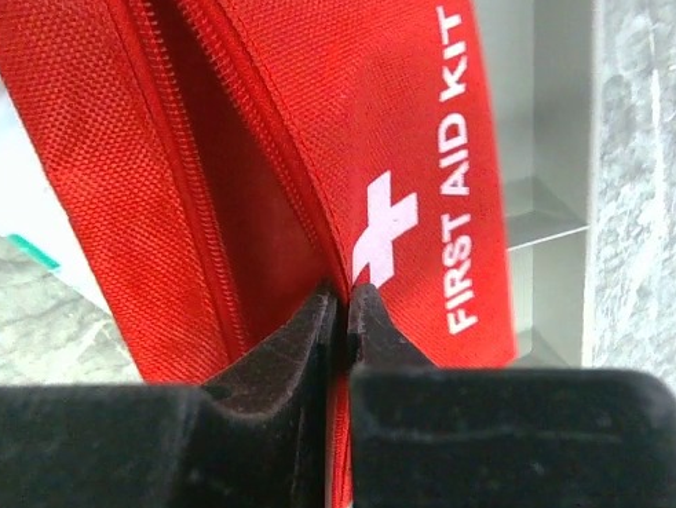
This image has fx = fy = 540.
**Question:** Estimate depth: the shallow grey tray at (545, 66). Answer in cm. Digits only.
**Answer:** 24.0

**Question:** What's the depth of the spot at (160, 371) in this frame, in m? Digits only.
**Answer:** 0.138

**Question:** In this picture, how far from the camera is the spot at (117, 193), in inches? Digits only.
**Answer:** 4.5

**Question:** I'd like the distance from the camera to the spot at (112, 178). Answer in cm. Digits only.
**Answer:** 11.3

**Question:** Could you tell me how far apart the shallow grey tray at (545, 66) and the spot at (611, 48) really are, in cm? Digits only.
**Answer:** 6.1

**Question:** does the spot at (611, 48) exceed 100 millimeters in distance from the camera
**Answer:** Yes

